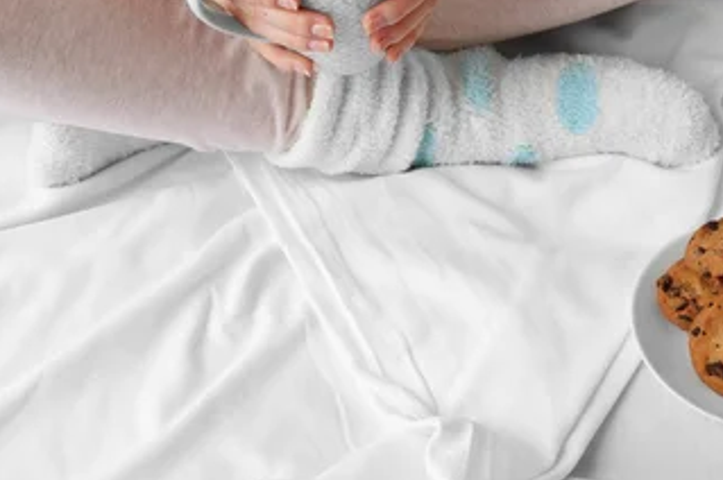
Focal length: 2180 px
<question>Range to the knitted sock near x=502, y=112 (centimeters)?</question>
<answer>137.2 centimeters</answer>
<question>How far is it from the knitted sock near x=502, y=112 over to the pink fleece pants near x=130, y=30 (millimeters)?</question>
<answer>243 millimeters</answer>
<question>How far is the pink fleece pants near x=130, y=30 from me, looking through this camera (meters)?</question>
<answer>1.294 meters</answer>
